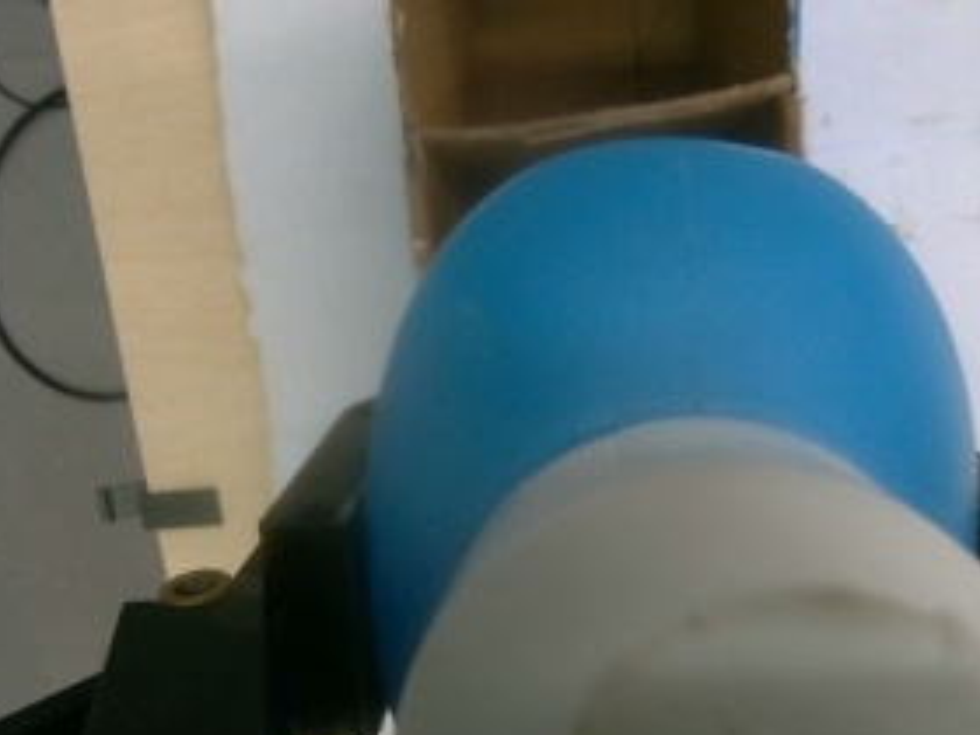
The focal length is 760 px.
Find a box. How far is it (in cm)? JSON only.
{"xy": [533, 78], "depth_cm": 33.8}
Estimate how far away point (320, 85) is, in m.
0.355
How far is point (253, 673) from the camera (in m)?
0.072
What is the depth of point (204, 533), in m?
0.421
